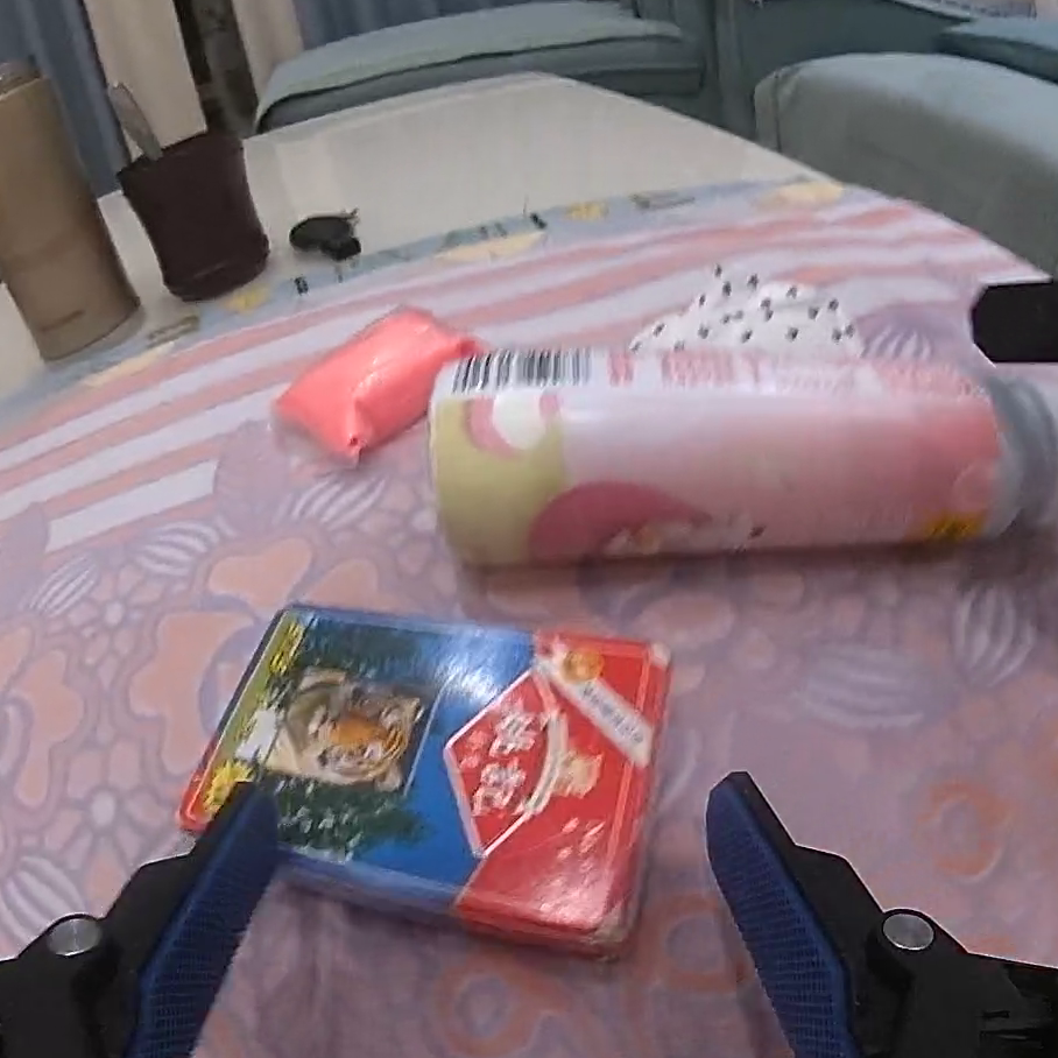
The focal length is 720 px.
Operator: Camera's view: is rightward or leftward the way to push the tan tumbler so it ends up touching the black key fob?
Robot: Rightward.
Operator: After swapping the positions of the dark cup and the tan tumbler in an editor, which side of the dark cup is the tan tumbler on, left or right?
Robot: Right.
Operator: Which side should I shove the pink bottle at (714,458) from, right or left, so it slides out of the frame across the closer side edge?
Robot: Left.
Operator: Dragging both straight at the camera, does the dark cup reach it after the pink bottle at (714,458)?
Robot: Yes.
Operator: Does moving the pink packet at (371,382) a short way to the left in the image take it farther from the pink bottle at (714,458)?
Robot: Yes.
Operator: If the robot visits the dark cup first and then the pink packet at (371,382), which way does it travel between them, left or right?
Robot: Right.
